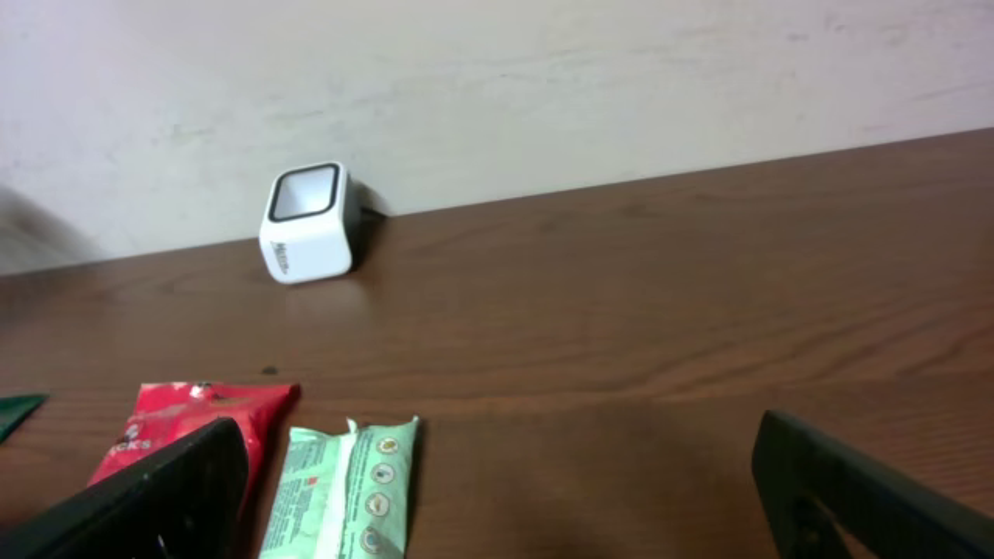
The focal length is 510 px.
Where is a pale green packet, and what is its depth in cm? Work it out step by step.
Position in the image: (339, 505)
Endpoints: (278, 488), (407, 488)
Span in pixels = 407 - 278 = 129 px
Real span ≈ 7.0 cm
Depth = focal length * real span / span in pixels = 510 * 7.0 / 129 = 27.7 cm
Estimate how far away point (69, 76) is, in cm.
56.0
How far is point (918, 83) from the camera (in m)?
0.54
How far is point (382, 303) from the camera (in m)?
0.46
